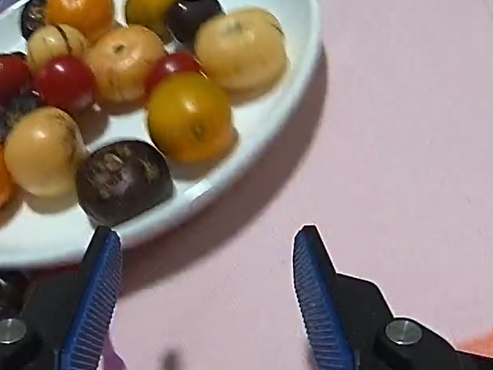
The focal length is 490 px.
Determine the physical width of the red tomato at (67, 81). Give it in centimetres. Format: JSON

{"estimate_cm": 2.9}

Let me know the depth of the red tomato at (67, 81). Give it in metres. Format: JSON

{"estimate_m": 0.232}

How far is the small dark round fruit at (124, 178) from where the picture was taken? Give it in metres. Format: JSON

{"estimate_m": 0.194}

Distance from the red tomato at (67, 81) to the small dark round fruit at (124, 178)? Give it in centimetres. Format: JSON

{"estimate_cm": 6.7}

